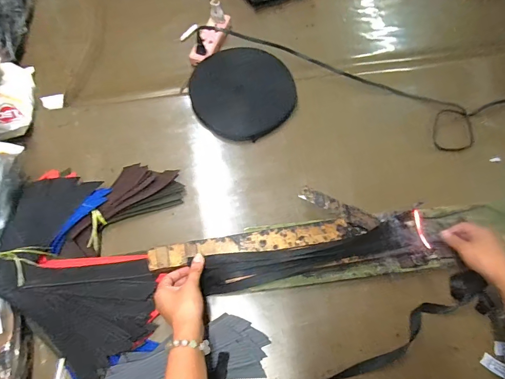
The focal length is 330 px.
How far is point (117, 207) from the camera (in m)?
0.557
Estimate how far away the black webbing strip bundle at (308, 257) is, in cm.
53.6
